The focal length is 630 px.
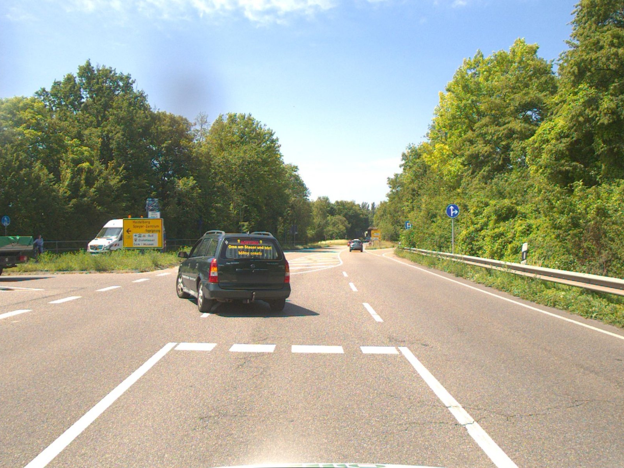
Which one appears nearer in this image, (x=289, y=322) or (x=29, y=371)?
(x=29, y=371)

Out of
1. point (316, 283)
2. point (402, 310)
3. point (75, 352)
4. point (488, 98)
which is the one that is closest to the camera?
point (75, 352)

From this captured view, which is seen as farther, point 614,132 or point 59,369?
point 614,132

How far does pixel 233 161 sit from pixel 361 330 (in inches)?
2414

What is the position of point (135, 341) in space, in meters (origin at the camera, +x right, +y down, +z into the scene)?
(-2.45, 1.42, 8.72)

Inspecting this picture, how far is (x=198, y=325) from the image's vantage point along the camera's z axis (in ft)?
33.6

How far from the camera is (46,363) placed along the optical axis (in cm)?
714

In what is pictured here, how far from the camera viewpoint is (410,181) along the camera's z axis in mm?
63580

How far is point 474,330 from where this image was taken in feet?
33.6

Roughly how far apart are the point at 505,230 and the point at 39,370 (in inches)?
895

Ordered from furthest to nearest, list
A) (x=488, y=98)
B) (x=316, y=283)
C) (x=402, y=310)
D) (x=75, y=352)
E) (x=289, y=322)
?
(x=488, y=98), (x=316, y=283), (x=402, y=310), (x=289, y=322), (x=75, y=352)

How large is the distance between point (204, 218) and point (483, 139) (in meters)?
35.4

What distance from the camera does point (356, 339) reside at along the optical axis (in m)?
9.18

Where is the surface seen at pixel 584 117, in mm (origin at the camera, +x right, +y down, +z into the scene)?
(8985, -3659, 20903)

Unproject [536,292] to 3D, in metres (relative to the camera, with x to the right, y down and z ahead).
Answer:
(5.37, 1.33, 15.18)

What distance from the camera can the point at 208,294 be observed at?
441 inches

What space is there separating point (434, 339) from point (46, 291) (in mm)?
11041

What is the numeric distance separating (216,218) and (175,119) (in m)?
10.9

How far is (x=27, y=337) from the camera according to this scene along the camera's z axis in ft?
28.8

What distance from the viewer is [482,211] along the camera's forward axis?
29.8m

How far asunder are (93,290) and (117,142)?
118 feet

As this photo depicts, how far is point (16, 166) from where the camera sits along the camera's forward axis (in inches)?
1576

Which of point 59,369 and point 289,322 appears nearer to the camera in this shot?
point 59,369
